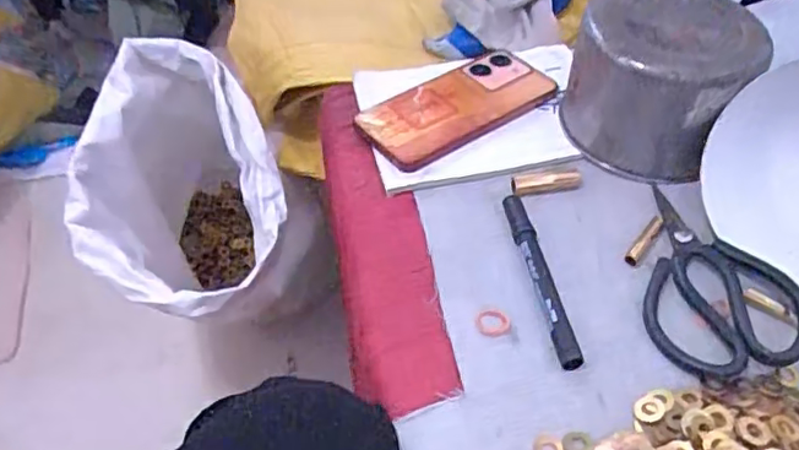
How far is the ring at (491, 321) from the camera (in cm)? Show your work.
Edge pixels: (475, 323), (511, 323)
Actual size parallel to the image plane ≈ 2.2 cm
Apparent size = 511 − 475 = 36 px
Focal length ≈ 690 px
Depth = focal length × actual size / apparent size = 690 × 2.2 / 36 = 42.2 cm
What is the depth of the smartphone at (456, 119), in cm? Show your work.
Edge pixels: (375, 147), (539, 70)
Actual size parallel to the image plane ≈ 15.1 cm
Apparent size = √((539 − 375)² + (147 − 70)²) = 181 px
Depth = focal length × actual size / apparent size = 690 × 15.1 / 181 = 57.6 cm
